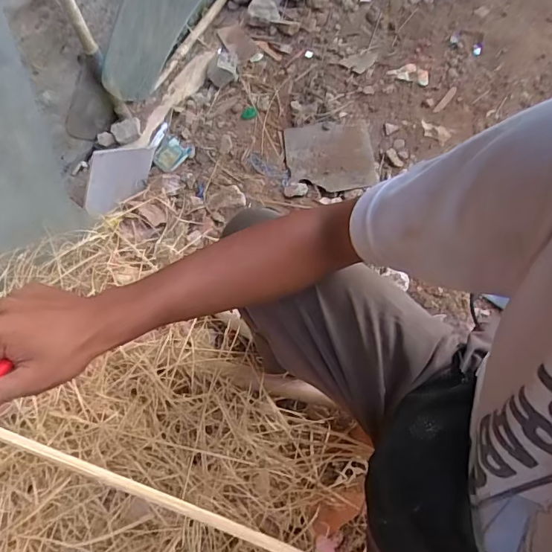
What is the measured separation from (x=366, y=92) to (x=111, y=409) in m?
0.983

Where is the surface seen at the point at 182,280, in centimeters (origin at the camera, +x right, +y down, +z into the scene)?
(-8.5, 0.4, 41.9)

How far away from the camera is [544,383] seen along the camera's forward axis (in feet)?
0.981

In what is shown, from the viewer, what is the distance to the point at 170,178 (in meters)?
1.128

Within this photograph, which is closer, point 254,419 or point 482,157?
point 482,157

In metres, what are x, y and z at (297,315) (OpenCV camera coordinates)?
(0.026, 0.046, 0.540)

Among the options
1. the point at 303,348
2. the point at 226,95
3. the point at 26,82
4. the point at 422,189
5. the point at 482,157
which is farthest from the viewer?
the point at 226,95

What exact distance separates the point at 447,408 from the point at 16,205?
2.918 feet

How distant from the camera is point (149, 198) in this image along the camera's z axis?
42.84 inches

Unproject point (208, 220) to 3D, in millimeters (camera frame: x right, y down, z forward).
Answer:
(-157, -129, 1067)

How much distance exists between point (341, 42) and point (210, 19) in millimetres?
380

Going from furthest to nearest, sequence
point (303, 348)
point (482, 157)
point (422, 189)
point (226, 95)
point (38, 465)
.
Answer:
point (226, 95)
point (38, 465)
point (303, 348)
point (422, 189)
point (482, 157)

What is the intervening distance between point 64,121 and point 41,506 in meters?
0.789

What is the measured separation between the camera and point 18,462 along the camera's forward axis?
783 millimetres

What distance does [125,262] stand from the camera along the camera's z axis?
964 mm

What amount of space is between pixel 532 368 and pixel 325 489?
59.9cm

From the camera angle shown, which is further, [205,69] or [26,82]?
[205,69]

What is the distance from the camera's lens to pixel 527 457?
1.110 ft

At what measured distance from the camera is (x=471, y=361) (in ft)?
1.809

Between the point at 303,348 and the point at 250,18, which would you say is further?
the point at 250,18

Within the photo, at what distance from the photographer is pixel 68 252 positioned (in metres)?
0.927

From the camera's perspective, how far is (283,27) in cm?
130.2

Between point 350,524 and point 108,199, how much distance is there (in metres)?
0.826
